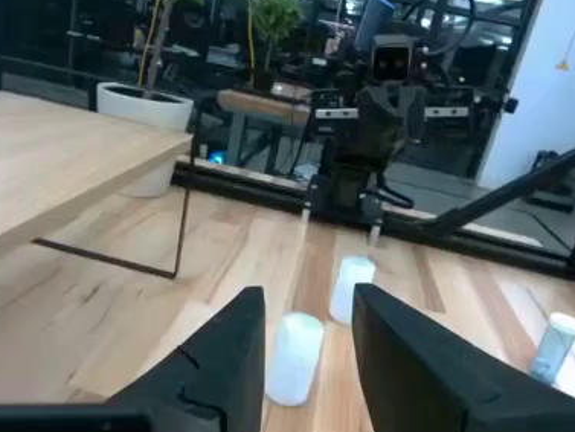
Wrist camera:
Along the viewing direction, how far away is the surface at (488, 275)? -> 0.689 m.
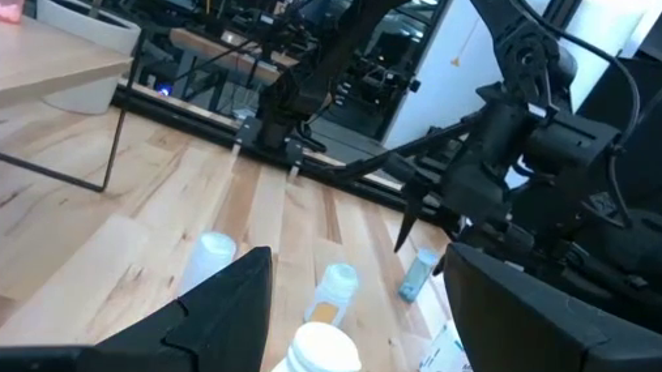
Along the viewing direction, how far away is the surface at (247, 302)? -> 0.080 m.
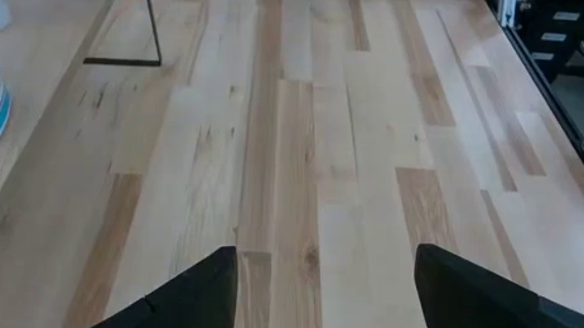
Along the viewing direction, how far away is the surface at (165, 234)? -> 0.369 m.
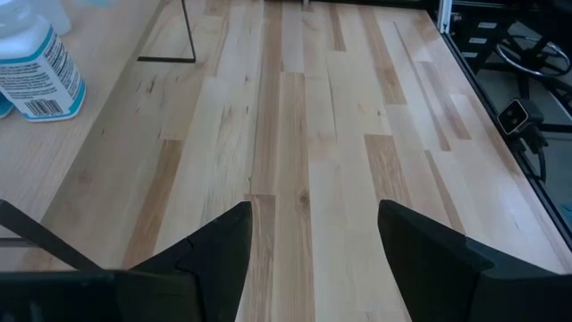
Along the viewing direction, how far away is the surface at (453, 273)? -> 0.064 m.
